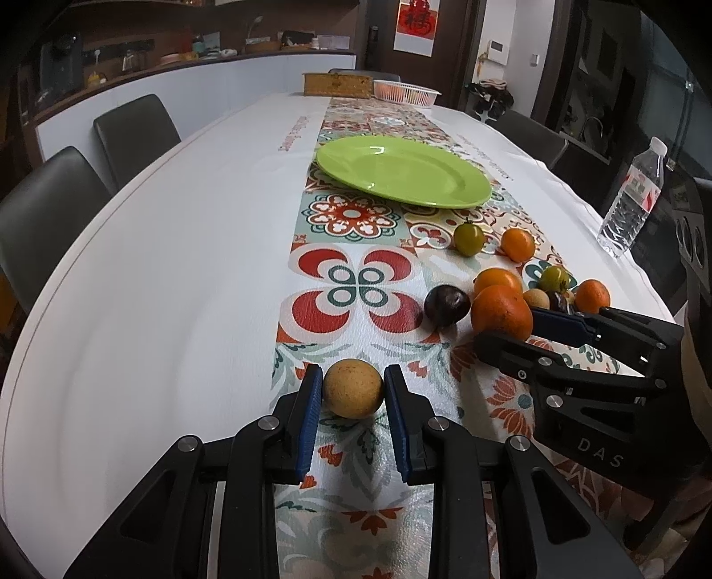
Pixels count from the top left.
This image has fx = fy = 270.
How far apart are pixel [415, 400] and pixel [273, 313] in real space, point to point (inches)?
4.2
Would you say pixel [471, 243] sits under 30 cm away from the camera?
Yes.
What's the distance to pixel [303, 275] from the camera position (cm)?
18.9
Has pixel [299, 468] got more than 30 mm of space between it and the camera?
Yes.
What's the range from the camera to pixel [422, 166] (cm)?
33.4
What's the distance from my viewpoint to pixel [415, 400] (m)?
0.092
